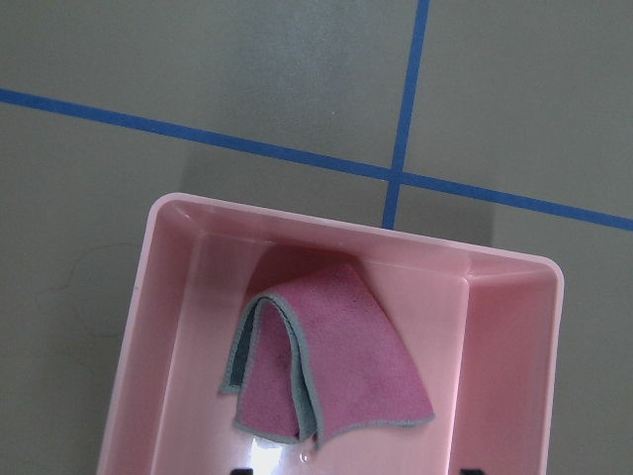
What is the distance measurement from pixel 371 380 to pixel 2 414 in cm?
26.8

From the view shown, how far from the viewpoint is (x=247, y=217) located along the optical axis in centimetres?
27.5

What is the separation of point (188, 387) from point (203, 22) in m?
0.289

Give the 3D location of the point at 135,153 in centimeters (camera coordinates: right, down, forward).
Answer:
(-14.2, -6.4, 35.7)

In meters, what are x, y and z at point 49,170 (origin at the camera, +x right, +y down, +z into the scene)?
(-0.204, -0.050, 0.347)

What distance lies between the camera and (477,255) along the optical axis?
0.941ft

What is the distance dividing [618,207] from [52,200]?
1.547 ft

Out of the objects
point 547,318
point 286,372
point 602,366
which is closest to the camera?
point 547,318

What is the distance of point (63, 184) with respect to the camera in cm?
34.8

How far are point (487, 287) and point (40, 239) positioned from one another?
0.342 meters

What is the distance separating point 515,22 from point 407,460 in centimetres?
38.6

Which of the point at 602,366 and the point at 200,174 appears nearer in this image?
the point at 200,174

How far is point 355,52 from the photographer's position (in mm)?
386

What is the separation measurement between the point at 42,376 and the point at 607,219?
47.8cm

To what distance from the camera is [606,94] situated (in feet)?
1.356

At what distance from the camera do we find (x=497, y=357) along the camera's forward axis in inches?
12.98

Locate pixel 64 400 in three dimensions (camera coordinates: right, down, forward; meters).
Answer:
(-0.185, 0.120, 0.334)

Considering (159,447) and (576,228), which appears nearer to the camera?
(159,447)

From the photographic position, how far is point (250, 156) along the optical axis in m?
0.367

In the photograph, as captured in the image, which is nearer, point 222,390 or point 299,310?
point 299,310

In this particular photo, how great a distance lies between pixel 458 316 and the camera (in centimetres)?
37.5

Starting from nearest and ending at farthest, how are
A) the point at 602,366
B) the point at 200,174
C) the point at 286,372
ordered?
1. the point at 286,372
2. the point at 200,174
3. the point at 602,366

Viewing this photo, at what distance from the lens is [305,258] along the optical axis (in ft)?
1.188
